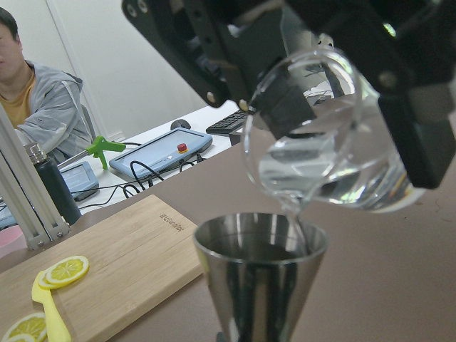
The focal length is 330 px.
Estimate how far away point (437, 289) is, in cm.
35.3
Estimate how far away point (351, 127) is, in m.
0.111
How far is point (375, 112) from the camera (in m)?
0.110
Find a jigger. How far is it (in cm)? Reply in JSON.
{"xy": [260, 266], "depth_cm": 9.5}
